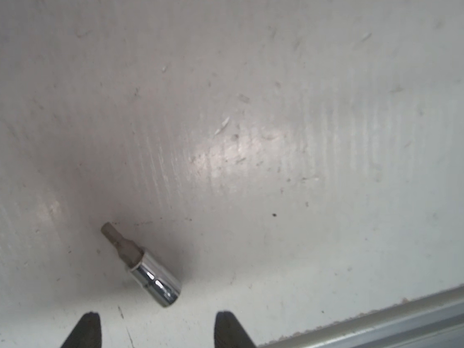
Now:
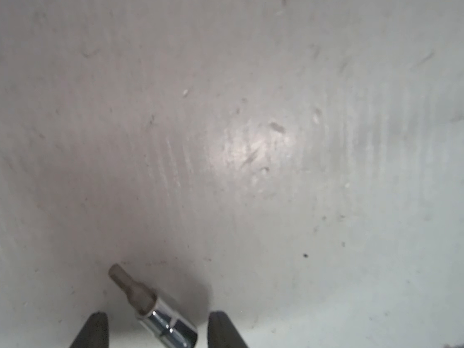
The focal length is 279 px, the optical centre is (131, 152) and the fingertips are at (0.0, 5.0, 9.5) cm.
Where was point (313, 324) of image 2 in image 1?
[285, 279]
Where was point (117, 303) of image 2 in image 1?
[110, 260]
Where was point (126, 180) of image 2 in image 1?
[116, 146]
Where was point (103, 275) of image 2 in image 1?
[96, 234]
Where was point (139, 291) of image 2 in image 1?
[128, 246]
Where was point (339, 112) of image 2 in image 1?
[296, 85]
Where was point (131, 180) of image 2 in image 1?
[119, 146]
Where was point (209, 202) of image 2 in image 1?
[188, 166]
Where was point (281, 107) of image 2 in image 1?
[246, 80]
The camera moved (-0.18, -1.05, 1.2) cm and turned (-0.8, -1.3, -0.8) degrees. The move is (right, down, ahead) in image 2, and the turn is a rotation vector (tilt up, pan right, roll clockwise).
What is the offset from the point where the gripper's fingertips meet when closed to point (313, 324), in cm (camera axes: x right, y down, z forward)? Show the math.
Match in image 1: (285, 279)
Lens distortion: small
With the camera's turn undone = (285, 279) rotated by (0.8, 1.3, 0.8) degrees = (291, 278)
Parallax in y = 278 - 324 = -46 px
Pixels from centre = 278 - 152 = 126 px
Depth = (focal length · move down - pixels from centre · move ahead) / parallax = (279 · (-1.05) - 126 · 1.2) / (-46) = (-292.95 - 151.2) / (-46) = -444.15 / (-46) = 9.7 cm
Right of the camera ≈ 6.3 cm
Down from the camera ≈ 5.6 cm
From the fingertips = (right, down, depth) - fingertips = (6.3, 5.6, 9.7) - (0.0, 5.0, 9.5) = (6.3, 0.6, 0.2) cm
Would the fingertips close on that exact spot? no
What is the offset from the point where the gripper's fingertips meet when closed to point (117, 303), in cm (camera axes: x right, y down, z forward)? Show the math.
Match in image 1: (110, 260)
Lens distortion: small
With the camera's turn undone = (110, 260) rotated by (0.8, 1.3, 0.8) degrees = (115, 255)
Parallax in y = 255 - 303 = -48 px
Pixels from centre = 255 - 152 = 103 px
Depth = (focal length · move down - pixels from centre · move ahead) / parallax = (279 · (-1.05) - 103 · 1.2) / (-48) = (-292.95 - 123.6) / (-48) = -416.55 / (-48) = 8.7 cm
Right of the camera ≈ -0.4 cm
Down from the camera ≈ 4.4 cm
From the fingertips = (right, down, depth) - fingertips = (-0.4, 4.4, 8.7) - (0.0, 5.0, 9.5) = (-0.4, -0.6, -0.8) cm
Would the fingertips close on that exact spot? yes
